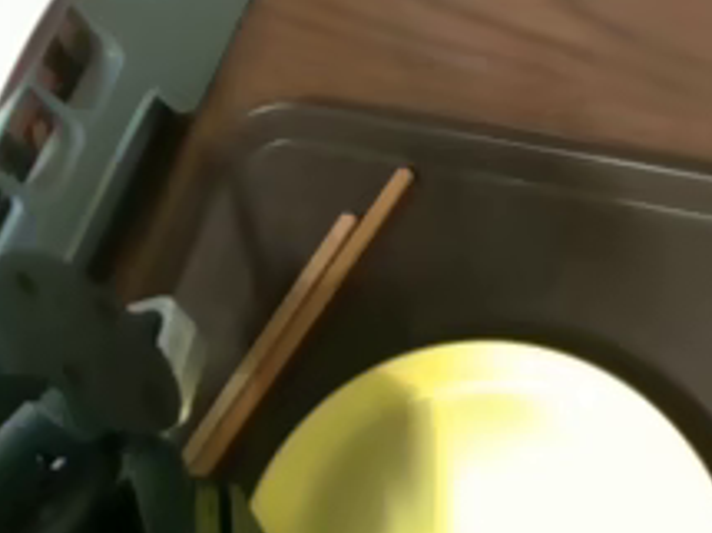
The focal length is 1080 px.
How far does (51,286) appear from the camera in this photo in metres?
0.26

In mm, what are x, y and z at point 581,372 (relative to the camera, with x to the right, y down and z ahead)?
(84, 39, 402)

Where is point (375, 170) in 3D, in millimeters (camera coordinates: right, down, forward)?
(9, -43, 474)

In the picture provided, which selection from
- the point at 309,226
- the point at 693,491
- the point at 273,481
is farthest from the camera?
the point at 309,226

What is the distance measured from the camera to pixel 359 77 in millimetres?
498

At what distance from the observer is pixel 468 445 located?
0.41 metres

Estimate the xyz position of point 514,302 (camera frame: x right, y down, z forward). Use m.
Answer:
(0.063, 0.014, 0.429)

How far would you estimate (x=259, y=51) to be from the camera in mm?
525

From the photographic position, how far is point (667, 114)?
438mm

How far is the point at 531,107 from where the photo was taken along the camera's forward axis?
461 millimetres

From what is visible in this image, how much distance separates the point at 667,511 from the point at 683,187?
12.5 centimetres

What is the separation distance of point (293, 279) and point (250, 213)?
42mm

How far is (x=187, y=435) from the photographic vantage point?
45.9cm

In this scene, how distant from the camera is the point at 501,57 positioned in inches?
18.74

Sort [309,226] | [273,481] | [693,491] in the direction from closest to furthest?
[693,491] < [273,481] < [309,226]

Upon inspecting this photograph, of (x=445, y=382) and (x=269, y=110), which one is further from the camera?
(x=269, y=110)

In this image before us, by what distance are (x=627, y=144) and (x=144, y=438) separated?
263mm

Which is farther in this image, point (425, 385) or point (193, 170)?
point (193, 170)

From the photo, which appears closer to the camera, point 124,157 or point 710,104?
point 710,104

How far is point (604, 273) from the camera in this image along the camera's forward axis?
1.379ft

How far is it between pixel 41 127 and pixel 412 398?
19.2 cm

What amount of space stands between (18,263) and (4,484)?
0.172 ft

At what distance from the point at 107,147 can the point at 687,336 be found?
26.1 centimetres
